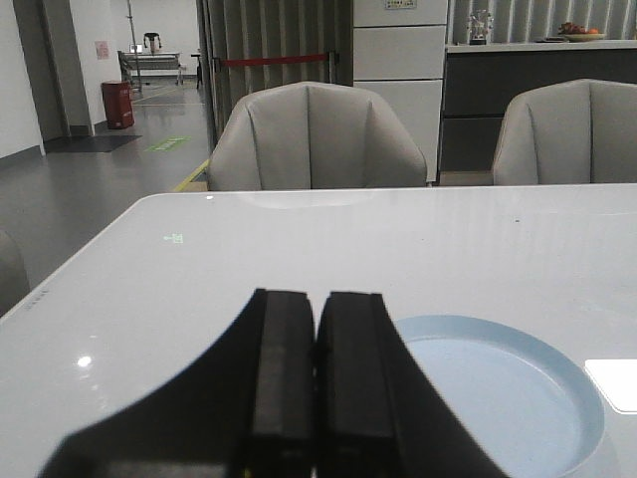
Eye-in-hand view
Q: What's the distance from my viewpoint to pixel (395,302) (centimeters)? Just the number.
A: 51.9
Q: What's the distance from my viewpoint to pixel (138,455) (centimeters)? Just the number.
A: 6.1
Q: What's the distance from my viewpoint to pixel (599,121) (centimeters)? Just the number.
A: 105.4
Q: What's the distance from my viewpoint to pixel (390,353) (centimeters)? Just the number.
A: 9.1
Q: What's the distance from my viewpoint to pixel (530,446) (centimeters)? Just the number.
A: 33.0
